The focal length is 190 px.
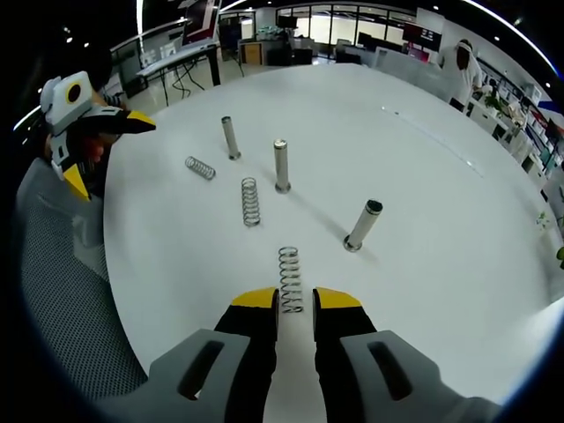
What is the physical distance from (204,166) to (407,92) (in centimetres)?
76.6

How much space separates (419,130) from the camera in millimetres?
305

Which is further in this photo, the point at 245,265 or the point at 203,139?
the point at 203,139

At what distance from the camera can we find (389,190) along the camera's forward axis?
0.196 meters

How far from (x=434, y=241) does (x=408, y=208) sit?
4.9 centimetres

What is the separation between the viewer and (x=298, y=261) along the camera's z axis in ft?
0.492

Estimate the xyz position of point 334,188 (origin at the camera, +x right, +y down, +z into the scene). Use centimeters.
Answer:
(4.9, -2.3, 19.9)

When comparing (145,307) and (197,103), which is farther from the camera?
(197,103)

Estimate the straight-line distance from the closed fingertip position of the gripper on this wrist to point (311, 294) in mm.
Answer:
16

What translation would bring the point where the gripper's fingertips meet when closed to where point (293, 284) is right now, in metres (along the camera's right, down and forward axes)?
(-0.001, -0.003, 0.013)

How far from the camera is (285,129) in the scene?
0.900ft

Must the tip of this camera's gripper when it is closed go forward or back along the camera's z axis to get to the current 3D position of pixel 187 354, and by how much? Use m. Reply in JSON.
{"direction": "back", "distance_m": 0.083}

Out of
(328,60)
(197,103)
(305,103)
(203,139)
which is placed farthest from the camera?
(328,60)

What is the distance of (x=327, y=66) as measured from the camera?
65.6 centimetres

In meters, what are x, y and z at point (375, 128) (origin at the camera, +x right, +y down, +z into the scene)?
(0.156, -0.146, 0.289)

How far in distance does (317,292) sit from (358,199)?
119mm

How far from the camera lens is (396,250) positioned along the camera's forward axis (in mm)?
151

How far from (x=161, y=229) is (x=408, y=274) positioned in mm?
250

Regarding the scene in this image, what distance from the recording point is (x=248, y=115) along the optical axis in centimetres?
31.6

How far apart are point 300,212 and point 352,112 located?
0.897ft

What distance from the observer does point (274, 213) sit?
0.179 meters

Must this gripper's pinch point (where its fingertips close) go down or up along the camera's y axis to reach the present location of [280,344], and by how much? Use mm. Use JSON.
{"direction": "down", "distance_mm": 36}

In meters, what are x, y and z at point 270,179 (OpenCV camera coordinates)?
(-0.021, -0.033, 0.207)

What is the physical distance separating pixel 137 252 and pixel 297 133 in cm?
26.8

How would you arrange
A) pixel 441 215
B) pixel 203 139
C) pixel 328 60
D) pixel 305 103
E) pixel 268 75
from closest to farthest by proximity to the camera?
1. pixel 441 215
2. pixel 203 139
3. pixel 305 103
4. pixel 268 75
5. pixel 328 60

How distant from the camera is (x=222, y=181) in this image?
207 mm

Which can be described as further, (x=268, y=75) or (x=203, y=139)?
(x=268, y=75)
